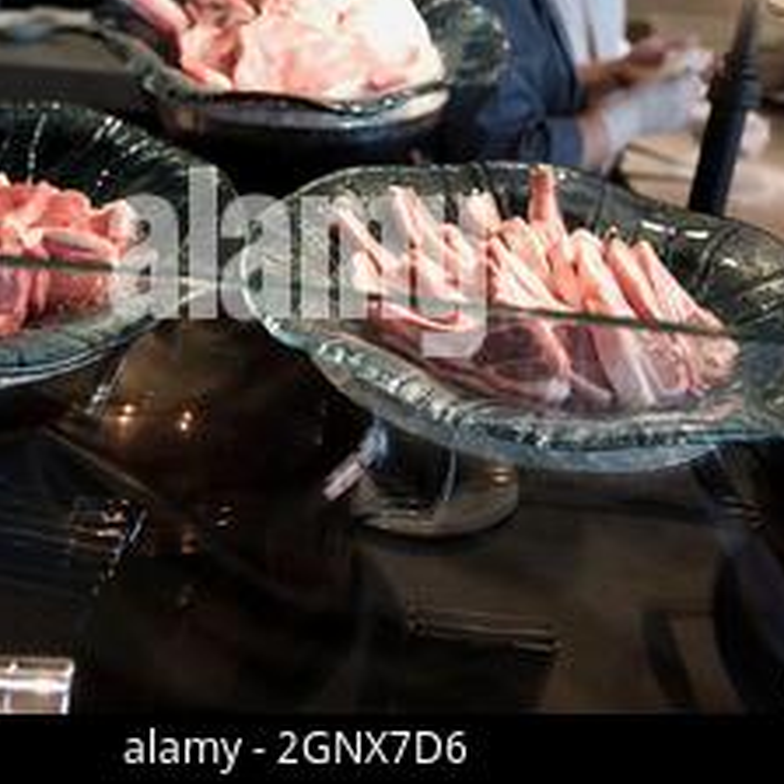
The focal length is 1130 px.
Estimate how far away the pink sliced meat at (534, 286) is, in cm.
67.1
